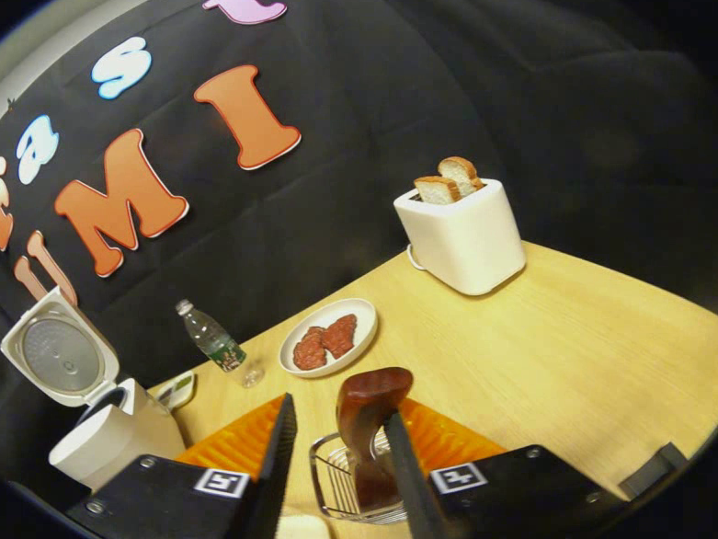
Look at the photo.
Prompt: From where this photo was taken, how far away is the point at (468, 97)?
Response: 24.3 inches from the camera.

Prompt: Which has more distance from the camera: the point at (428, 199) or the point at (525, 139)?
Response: Looks like the point at (525, 139).

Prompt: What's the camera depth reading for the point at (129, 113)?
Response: Roughly 18.9 inches from the viewpoint.

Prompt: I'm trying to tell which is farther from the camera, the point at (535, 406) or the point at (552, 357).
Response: Probably the point at (552, 357).

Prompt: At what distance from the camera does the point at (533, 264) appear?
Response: 15.8 inches, roughly.

